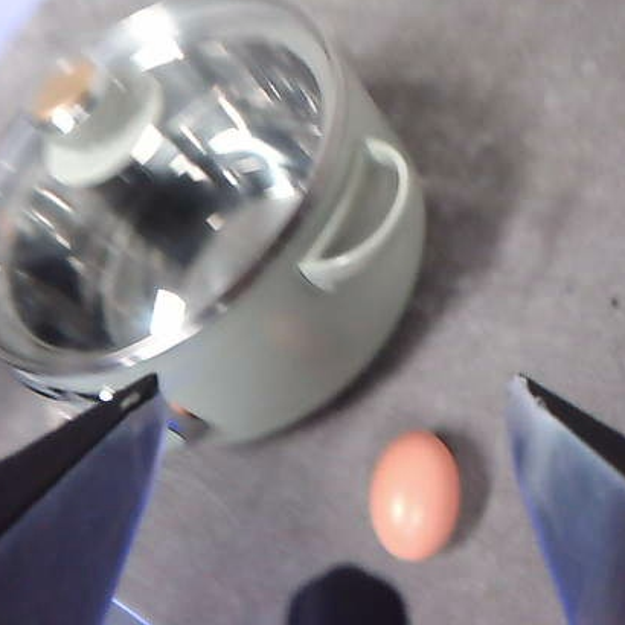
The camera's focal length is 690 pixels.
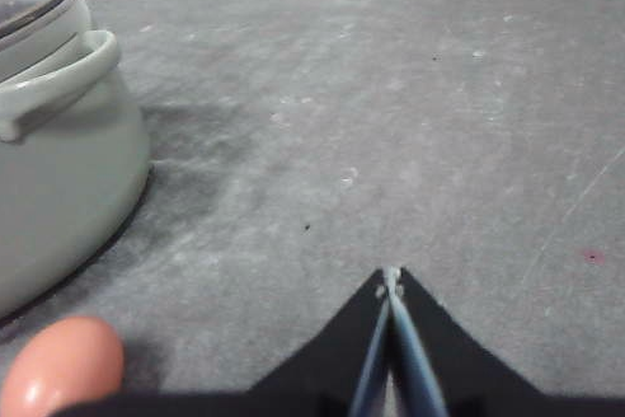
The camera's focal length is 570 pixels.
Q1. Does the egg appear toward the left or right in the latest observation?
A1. left

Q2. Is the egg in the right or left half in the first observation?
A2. right

